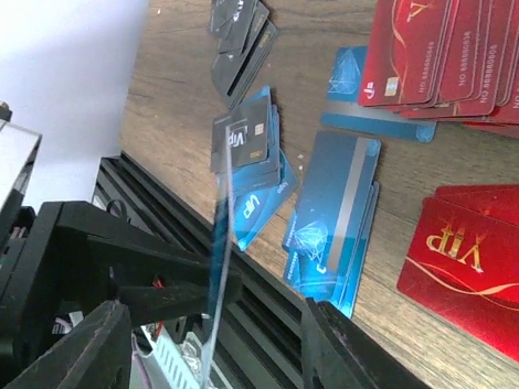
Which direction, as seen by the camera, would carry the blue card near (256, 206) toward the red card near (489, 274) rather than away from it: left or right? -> Right
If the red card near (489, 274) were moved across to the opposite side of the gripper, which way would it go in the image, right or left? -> Left
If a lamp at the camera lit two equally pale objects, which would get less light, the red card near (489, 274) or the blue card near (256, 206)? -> The blue card
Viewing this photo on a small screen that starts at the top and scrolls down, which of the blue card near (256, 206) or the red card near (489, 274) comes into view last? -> The red card
